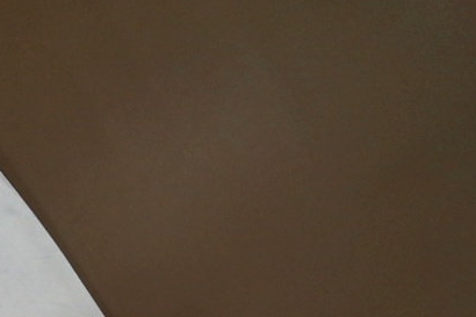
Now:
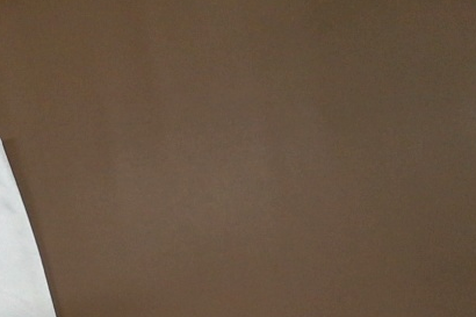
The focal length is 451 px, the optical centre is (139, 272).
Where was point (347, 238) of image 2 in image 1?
[381, 118]
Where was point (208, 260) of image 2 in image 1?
[238, 194]
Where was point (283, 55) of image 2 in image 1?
out of view
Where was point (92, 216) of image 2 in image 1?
[100, 191]
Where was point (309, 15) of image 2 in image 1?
out of view
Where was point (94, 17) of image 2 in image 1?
out of view
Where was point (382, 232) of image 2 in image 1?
[418, 97]
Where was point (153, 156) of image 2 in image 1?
[142, 104]
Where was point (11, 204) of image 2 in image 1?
[13, 208]
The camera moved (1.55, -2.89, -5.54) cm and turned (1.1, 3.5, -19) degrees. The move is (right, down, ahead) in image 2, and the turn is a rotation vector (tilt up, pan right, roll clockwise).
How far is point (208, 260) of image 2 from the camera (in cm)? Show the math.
Match in image 1: (238, 194)
Lens distortion: small
With the camera's turn undone = (238, 194) rotated by (-1.1, -3.5, 19) degrees = (228, 235)
Parallax in y = 235 − 260 = -25 px
Pixels from centre = 235 − 272 = -37 px
Depth = (focal length × move down − pixels from centre × move ahead) / parallax = (451 × (-2.89) − (-37) × (-5.54)) / (-25) = (-1303.39 − 204.98) / (-25) = -1508.37 / (-25) = 60.3 cm
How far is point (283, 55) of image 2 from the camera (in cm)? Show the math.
Match in image 1: out of view, so can't triangulate
Depth by eye ≈ 57.9 cm
